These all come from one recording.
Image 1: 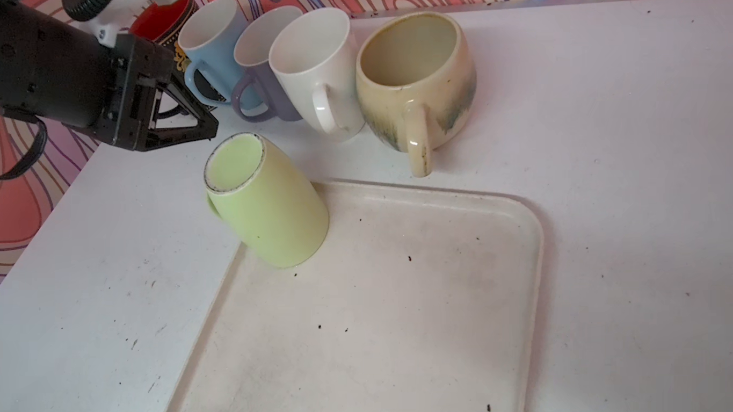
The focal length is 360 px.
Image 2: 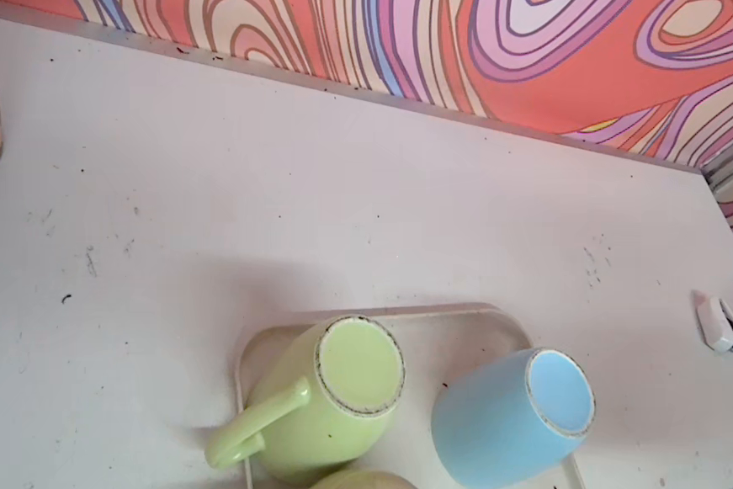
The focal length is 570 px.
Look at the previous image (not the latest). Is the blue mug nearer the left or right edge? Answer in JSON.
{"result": "left"}

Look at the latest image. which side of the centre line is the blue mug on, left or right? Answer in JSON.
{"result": "right"}

